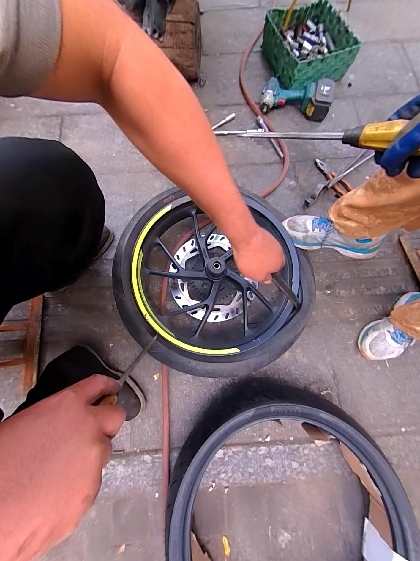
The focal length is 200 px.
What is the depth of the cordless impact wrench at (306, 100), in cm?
78.5
